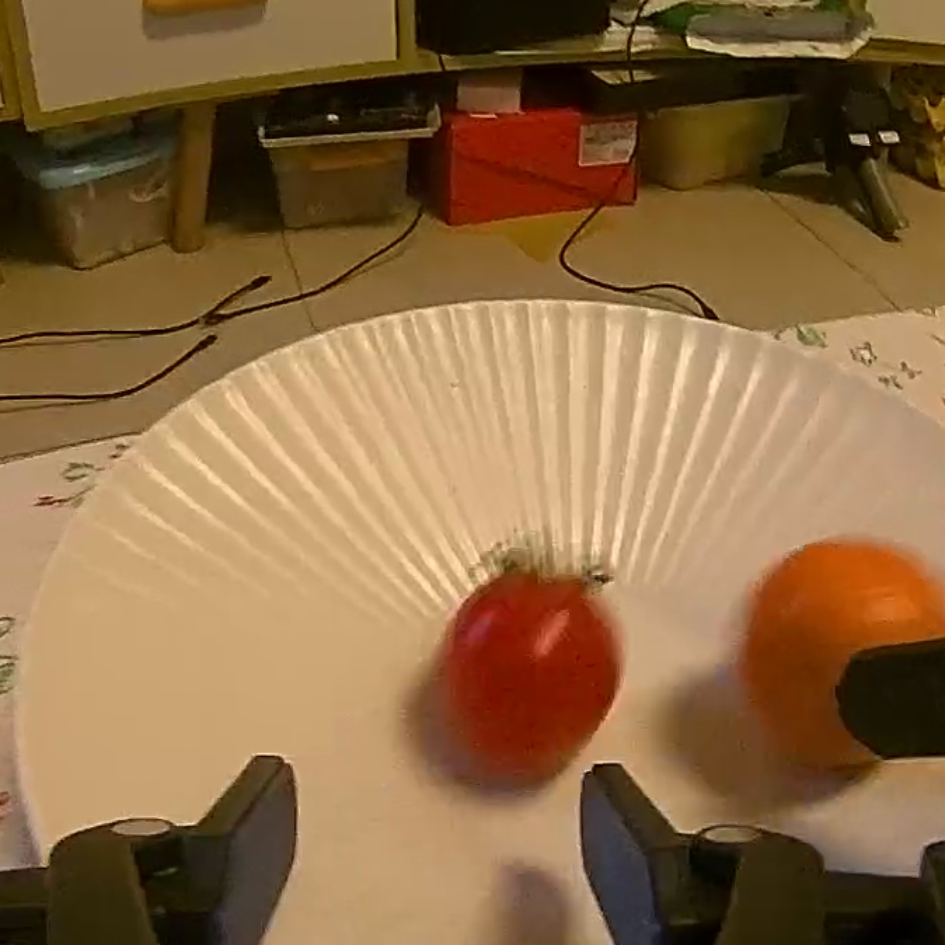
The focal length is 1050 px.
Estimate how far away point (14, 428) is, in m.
0.843
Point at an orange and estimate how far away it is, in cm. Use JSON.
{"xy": [830, 602], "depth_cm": 17.4}
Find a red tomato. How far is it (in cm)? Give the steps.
Pixel: (526, 677)
Opposite edges: (530, 571), (530, 783)
Apparent size = 783 - 571 = 212 px
True size: about 3.9 cm
Distance from the camera = focal length * true size / apparent size = 1050 * 3.9 / 212 = 19.3 cm
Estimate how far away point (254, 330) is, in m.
0.940
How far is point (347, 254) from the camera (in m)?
1.041
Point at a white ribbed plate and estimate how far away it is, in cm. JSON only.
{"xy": [261, 576], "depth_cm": 21.2}
